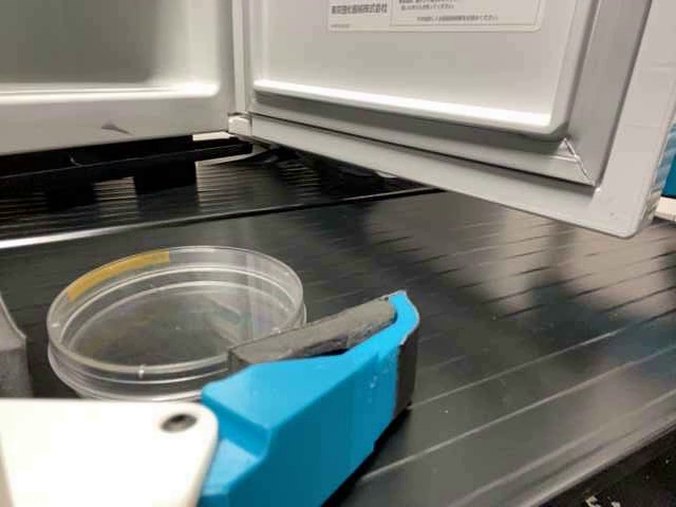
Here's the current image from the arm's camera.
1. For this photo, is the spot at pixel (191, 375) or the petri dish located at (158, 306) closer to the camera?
the spot at pixel (191, 375)
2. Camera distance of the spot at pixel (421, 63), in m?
0.270m
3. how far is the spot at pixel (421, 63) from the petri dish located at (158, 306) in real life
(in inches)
7.5in
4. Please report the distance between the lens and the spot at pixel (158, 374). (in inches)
5.8in
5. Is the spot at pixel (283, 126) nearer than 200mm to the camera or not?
no
